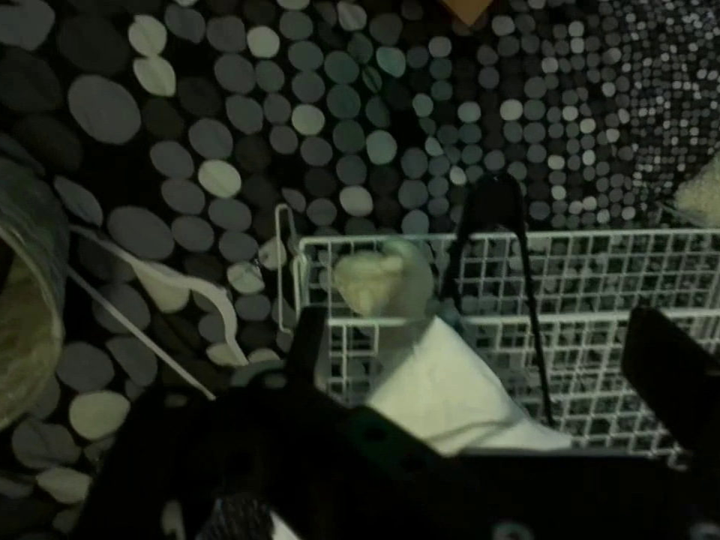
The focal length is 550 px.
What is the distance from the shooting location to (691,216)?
850 millimetres

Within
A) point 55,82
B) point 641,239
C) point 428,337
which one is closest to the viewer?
point 428,337

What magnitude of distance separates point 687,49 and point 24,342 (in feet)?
3.096

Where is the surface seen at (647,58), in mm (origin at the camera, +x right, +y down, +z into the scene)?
(401, -295, 761)

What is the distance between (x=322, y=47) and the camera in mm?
718

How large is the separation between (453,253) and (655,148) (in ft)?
1.115

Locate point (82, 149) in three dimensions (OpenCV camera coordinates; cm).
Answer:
(-35.5, -15.4, 71.6)

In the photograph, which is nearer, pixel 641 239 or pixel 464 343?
pixel 464 343

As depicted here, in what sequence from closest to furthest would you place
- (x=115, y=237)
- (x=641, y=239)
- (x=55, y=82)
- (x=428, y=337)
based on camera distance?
1. (x=428, y=337)
2. (x=55, y=82)
3. (x=115, y=237)
4. (x=641, y=239)

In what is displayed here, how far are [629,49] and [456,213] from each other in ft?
1.061

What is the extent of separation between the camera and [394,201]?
31.10 inches

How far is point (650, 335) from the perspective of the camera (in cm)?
15.0

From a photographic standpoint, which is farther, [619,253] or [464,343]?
[619,253]

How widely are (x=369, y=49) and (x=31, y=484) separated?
2.768 ft

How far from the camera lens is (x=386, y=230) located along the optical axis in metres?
0.806

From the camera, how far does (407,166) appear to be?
773 millimetres

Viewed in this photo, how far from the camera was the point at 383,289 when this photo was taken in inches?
23.39

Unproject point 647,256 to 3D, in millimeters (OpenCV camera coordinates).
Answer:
(448, -21, 848)

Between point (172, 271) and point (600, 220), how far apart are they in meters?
0.645

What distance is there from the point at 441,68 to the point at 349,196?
0.696ft

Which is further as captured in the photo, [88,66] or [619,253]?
[619,253]

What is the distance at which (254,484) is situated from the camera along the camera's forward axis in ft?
0.379

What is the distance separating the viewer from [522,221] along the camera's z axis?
2.573ft
